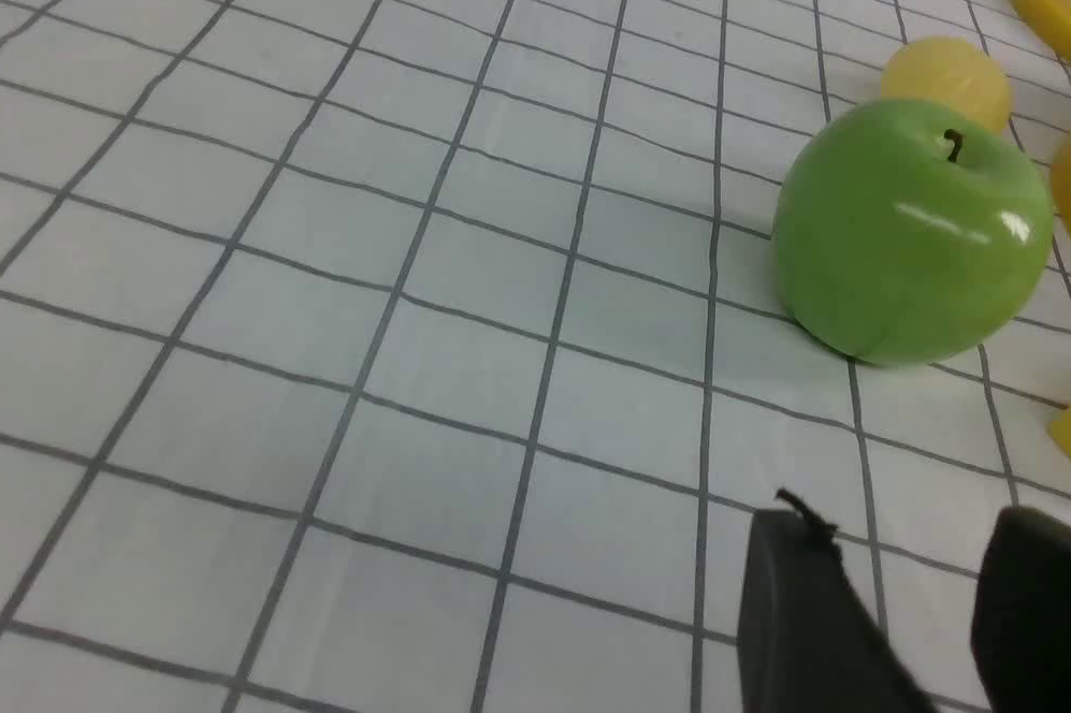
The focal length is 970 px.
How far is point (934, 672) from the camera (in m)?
0.245
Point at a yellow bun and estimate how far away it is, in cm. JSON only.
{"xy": [942, 72], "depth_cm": 39.5}
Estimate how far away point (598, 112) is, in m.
0.383
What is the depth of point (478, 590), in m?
0.226
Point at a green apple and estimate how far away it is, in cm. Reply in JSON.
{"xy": [913, 220], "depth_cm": 27.2}
